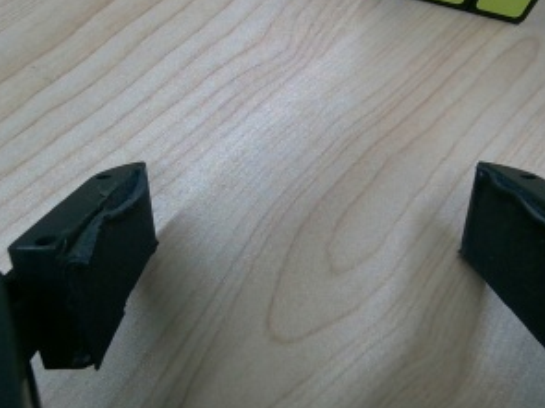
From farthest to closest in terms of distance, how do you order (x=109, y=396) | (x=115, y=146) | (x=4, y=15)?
(x=4, y=15) > (x=115, y=146) > (x=109, y=396)

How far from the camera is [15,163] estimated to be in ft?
0.372

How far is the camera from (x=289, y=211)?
0.348 feet

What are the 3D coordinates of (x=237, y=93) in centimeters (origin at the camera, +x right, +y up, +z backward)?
(-1.1, 3.4, -12.2)

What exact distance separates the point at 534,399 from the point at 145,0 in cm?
16.1

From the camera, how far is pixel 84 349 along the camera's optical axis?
6.6cm

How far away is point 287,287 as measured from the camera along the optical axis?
98 millimetres

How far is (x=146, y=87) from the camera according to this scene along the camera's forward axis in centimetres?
12.3

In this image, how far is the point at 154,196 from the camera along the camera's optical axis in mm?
109

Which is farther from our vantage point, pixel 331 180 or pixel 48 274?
pixel 331 180

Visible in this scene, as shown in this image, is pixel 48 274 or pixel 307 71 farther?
pixel 307 71

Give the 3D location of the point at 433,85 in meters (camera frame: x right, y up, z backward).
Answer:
(0.049, 0.036, -0.121)

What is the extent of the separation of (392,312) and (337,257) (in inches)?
0.73

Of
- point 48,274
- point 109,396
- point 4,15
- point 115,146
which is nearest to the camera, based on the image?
point 48,274

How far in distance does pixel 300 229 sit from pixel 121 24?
93 millimetres

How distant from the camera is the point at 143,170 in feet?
0.291

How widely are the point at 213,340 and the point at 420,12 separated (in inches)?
4.86

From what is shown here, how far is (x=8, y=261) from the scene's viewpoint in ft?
0.328

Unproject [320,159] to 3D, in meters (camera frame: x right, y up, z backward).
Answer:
(0.014, 0.012, -0.112)

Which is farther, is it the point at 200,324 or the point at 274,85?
the point at 274,85

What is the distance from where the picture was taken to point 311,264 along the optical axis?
10.0 centimetres

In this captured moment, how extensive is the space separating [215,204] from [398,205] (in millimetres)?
49

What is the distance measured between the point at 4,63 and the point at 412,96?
0.128 meters
